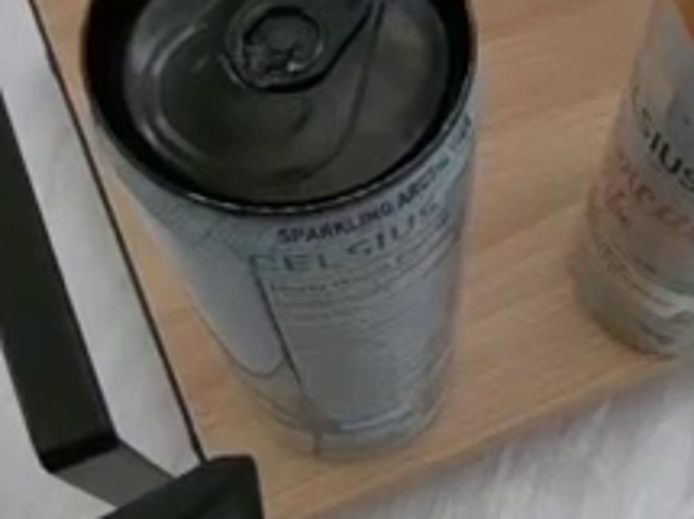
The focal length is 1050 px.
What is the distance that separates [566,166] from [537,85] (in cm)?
2.8

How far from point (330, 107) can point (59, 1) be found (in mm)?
217

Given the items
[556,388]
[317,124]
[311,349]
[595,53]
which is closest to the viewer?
[317,124]

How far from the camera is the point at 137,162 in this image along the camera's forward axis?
0.487ft

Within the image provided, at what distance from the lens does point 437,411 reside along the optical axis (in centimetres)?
28.0

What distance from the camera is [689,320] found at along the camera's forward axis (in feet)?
0.864

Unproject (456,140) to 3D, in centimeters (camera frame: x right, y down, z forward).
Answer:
(1.6, -1.7, 15.0)

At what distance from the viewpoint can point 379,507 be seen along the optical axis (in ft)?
1.049

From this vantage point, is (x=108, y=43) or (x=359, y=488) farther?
(x=359, y=488)

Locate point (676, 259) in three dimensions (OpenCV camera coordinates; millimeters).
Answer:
(76, 0, 236)

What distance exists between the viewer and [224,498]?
0.096 metres

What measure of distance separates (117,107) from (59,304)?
34 mm

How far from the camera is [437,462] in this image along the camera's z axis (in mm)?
285

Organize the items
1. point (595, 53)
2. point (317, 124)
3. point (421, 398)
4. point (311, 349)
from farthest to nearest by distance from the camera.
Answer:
point (595, 53), point (421, 398), point (311, 349), point (317, 124)

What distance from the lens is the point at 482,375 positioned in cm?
28.6

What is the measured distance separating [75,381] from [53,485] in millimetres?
180

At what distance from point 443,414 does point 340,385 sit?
7.8 cm

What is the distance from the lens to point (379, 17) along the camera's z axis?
15.6 centimetres

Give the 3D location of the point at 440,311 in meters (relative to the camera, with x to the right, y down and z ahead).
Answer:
(0.018, 0.010, 0.204)

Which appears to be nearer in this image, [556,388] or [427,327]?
[427,327]

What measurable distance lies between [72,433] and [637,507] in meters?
0.206

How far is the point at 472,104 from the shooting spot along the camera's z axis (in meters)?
0.154

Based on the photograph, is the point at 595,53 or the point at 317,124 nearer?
the point at 317,124
